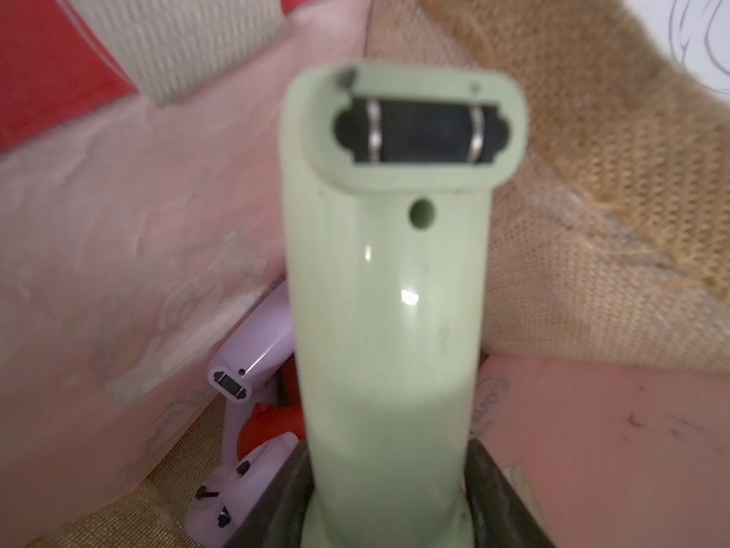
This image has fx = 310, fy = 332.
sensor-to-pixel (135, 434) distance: 183 mm
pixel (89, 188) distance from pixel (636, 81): 126 mm
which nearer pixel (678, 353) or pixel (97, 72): Pixel (97, 72)
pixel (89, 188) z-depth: 83 mm
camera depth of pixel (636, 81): 56 mm
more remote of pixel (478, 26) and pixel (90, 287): Pixel (90, 287)
